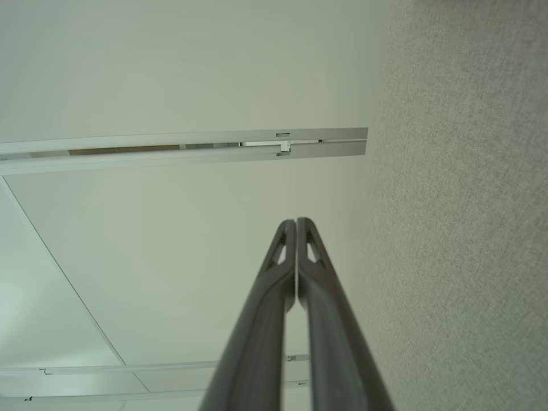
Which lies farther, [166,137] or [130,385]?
[130,385]

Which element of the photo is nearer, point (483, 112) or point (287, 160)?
point (483, 112)

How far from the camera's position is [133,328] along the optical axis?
3.651 feet

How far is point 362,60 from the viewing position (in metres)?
0.62

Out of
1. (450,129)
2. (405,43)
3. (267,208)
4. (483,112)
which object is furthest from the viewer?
(267,208)

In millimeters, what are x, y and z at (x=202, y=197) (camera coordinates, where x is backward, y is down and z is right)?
(-801, -22, -198)

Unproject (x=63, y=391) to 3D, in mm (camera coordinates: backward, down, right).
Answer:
(-1384, 917, -1034)

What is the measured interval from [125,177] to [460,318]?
2.589 ft

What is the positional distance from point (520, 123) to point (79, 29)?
776 mm

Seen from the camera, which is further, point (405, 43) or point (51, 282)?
point (51, 282)

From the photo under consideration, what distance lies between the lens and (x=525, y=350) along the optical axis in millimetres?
142

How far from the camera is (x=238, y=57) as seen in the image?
2.030 ft

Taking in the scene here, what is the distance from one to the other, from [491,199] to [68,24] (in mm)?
797

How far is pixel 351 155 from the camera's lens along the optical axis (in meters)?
0.74

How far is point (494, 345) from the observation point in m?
0.16

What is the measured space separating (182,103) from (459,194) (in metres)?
0.64

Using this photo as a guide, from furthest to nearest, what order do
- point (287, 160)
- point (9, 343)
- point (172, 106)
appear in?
point (9, 343), point (287, 160), point (172, 106)

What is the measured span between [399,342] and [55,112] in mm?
851

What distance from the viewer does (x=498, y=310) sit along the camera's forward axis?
6.25 inches

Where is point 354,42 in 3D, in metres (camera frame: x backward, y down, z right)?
(-0.599, -0.355, 0.176)

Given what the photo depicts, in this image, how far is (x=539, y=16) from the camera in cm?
12.2

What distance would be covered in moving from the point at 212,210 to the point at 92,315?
0.68 metres

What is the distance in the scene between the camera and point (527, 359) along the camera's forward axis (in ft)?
0.46
